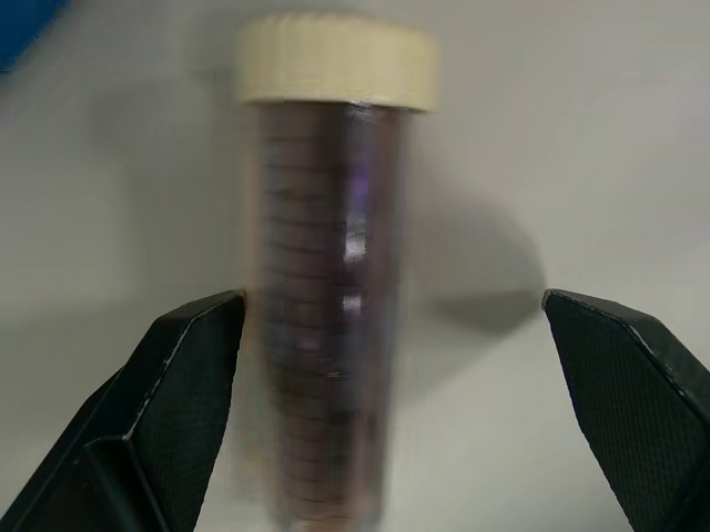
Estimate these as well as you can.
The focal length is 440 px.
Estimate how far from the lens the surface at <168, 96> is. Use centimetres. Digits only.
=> 9.1
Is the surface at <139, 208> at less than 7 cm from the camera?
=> no
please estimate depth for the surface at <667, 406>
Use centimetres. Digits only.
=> 6.2
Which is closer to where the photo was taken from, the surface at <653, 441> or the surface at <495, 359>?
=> surface at <653, 441>
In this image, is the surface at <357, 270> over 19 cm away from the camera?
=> no
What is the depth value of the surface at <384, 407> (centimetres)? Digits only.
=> 10.3
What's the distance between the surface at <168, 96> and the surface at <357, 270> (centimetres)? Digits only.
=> 5.6
